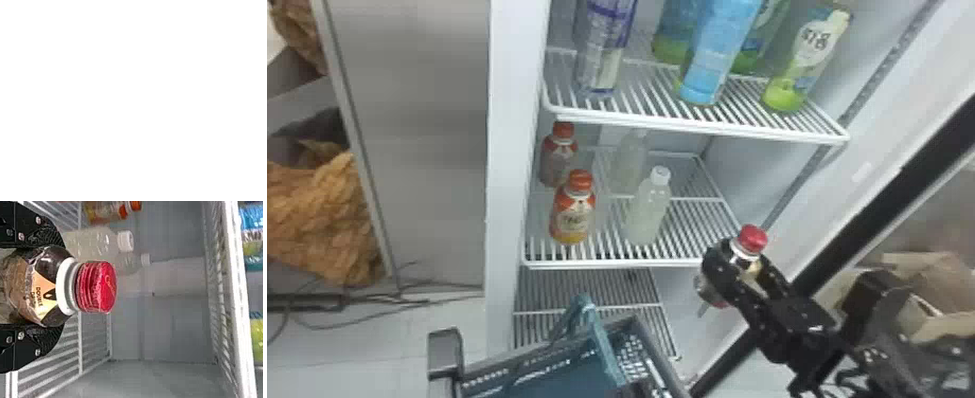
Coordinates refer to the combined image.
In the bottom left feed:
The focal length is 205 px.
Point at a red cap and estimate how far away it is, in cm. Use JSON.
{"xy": [96, 286], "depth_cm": 14.2}
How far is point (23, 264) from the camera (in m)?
0.144
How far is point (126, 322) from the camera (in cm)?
60.1
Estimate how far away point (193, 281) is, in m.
0.542
